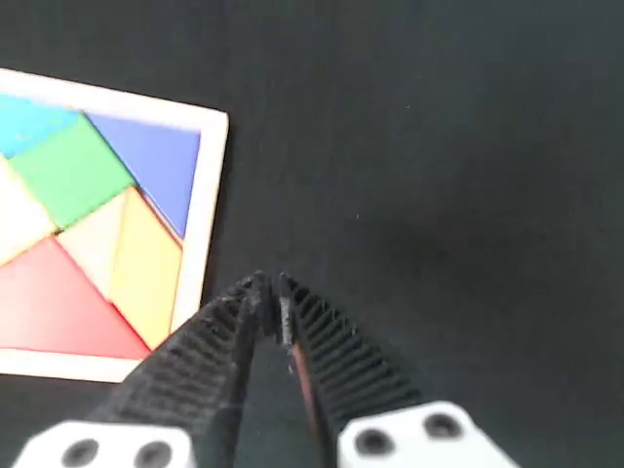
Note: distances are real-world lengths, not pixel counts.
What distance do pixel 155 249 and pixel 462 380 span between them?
161 millimetres

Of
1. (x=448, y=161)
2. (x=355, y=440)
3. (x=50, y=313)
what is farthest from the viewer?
(x=448, y=161)

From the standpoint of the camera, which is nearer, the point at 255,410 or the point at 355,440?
the point at 355,440

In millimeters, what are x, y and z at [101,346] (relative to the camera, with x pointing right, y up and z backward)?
(-87, -51, -189)

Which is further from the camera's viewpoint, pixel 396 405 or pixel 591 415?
pixel 591 415

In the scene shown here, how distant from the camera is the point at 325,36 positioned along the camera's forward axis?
211mm

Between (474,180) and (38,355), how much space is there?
214 mm

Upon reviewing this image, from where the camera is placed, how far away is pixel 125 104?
19.1cm

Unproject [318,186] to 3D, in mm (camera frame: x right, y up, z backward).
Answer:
(6, 19, -210)

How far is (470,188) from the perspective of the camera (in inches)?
8.71

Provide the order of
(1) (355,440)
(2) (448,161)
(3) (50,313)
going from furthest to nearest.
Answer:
(2) (448,161), (3) (50,313), (1) (355,440)

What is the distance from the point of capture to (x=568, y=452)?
0.759 ft

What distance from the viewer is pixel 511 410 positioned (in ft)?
0.743

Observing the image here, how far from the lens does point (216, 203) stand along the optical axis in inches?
7.99

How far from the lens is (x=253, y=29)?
0.206m

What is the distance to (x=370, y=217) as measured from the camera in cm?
21.4

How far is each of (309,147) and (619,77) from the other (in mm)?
170

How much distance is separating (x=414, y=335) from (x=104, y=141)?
6.61 inches

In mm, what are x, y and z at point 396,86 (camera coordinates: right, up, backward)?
(44, 69, -216)

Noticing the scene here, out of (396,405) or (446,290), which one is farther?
(446,290)

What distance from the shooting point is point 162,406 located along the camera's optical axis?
0.083m

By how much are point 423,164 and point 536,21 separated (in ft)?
0.311

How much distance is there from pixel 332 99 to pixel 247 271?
0.091 meters
